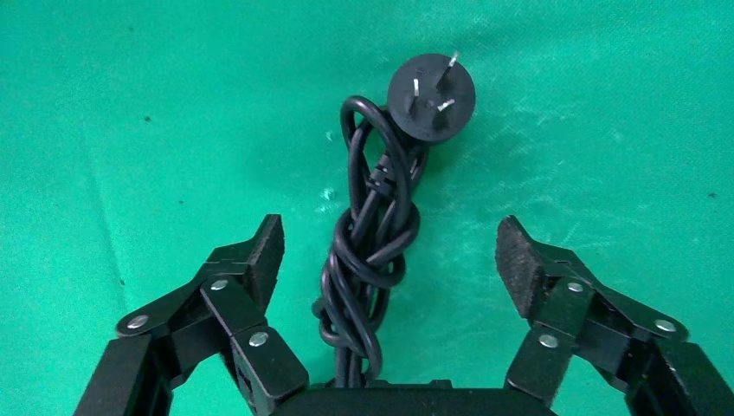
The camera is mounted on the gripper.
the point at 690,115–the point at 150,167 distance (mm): 273
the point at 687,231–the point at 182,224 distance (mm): 263
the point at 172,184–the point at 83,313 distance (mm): 114
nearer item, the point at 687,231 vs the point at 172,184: point at 687,231
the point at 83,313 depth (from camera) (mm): 242
